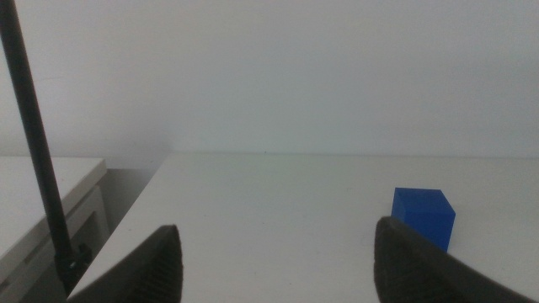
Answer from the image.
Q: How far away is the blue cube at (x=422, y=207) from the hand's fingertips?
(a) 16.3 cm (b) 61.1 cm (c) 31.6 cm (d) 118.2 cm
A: c
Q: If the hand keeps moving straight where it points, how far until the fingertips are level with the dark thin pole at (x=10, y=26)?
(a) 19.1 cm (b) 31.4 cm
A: b
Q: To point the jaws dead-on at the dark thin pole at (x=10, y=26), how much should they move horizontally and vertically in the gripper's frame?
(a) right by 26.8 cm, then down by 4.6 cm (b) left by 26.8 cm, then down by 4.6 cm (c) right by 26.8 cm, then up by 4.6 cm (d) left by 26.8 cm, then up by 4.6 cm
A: d
